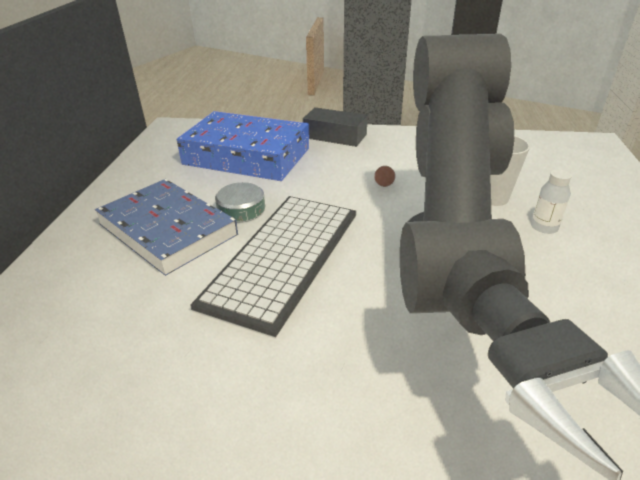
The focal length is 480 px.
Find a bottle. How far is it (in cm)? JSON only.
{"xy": [552, 202], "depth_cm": 75.7}
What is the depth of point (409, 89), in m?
3.538
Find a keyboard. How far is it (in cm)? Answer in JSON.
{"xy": [275, 266], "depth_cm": 70.9}
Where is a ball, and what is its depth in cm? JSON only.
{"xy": [384, 176], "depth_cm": 89.2}
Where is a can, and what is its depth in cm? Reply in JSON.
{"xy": [241, 201], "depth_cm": 82.0}
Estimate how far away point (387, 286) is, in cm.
69.6
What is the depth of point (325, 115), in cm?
107.8
